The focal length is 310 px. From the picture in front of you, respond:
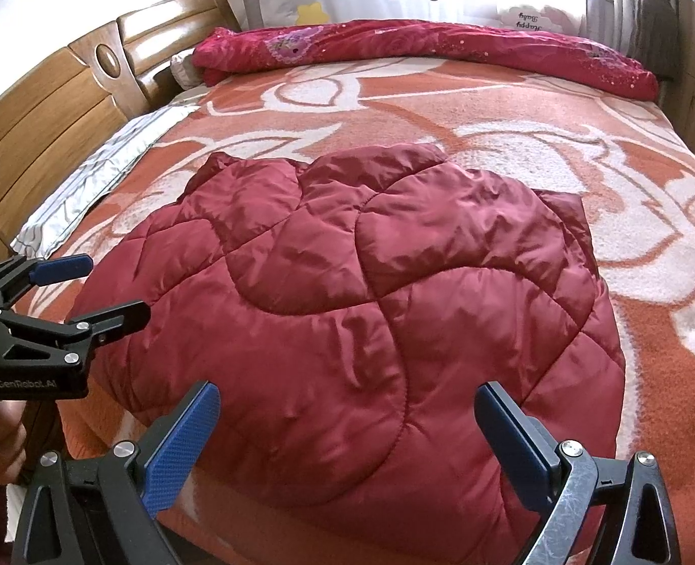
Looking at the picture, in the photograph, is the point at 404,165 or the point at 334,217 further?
the point at 404,165

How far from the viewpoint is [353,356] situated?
0.161m

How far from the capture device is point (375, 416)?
0.144 m

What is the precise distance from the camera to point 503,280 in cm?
17.6

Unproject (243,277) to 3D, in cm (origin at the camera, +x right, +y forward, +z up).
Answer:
(-7.0, 20.3, 0.4)

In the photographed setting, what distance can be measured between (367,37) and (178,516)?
1.226m

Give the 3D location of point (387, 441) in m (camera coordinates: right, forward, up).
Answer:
(0.019, 0.136, -0.077)

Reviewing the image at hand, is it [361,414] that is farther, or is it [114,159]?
[114,159]

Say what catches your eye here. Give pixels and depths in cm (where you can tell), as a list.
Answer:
- wooden headboard (60,97)
- dark red quilted puffer garment (364,311): 17.4 cm
- rolled red quilt (415,47): 77.1 cm

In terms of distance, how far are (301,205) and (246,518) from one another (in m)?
0.263

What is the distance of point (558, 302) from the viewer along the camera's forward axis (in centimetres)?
17.0

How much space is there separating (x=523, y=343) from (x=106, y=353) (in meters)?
0.300

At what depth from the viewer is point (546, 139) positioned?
1.403 ft

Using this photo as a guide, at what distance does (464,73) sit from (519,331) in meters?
0.812

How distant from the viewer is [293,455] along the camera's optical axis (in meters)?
0.139

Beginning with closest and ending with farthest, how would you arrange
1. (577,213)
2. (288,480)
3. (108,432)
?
(288,480)
(577,213)
(108,432)

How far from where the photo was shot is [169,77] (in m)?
1.016

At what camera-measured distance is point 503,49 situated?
670 millimetres
